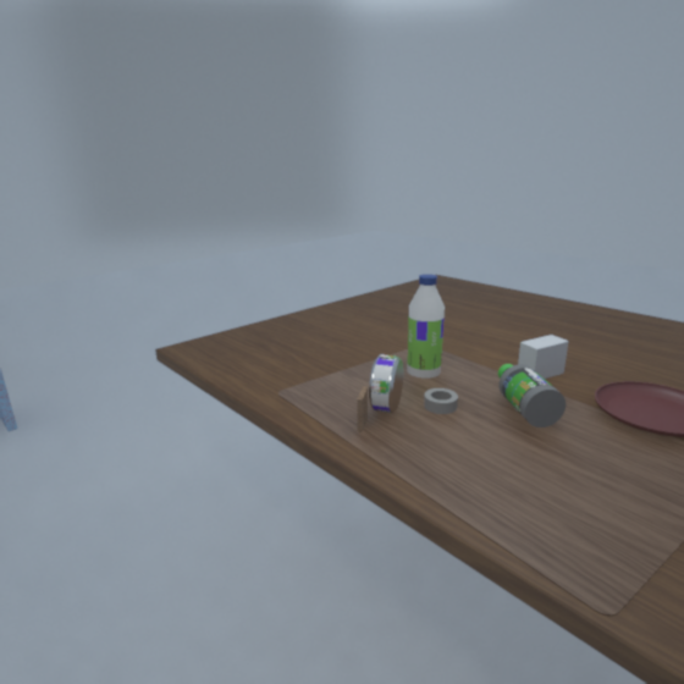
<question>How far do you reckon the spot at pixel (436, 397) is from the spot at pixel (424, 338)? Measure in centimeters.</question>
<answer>11.2</answer>
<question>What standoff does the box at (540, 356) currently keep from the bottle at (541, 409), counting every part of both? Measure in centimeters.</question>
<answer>4.9</answer>
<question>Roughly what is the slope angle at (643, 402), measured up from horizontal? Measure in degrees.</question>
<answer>0</answer>
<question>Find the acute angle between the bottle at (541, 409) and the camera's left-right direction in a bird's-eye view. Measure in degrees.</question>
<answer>83</answer>
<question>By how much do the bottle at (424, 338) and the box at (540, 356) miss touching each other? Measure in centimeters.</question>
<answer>13.3</answer>
